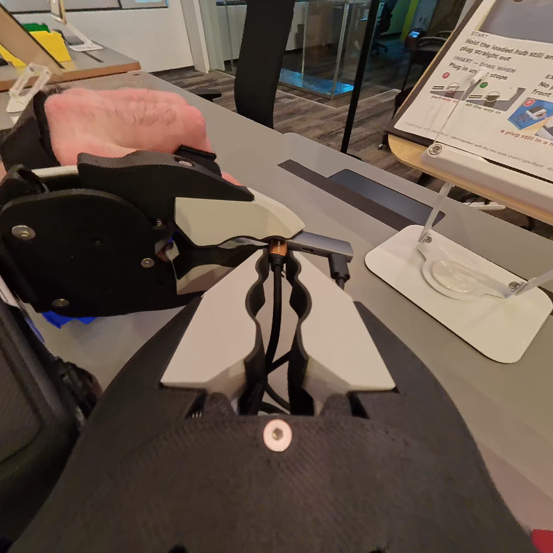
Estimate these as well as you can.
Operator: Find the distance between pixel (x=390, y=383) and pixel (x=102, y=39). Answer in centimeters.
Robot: 542 centimeters
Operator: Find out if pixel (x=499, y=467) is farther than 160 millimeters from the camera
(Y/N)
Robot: Y
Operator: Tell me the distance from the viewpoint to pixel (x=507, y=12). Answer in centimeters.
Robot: 23 centimeters
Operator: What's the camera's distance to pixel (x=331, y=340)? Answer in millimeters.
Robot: 77 millimeters
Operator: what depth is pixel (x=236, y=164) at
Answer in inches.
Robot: 24 inches
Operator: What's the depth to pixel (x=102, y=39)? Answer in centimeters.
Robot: 336 centimeters
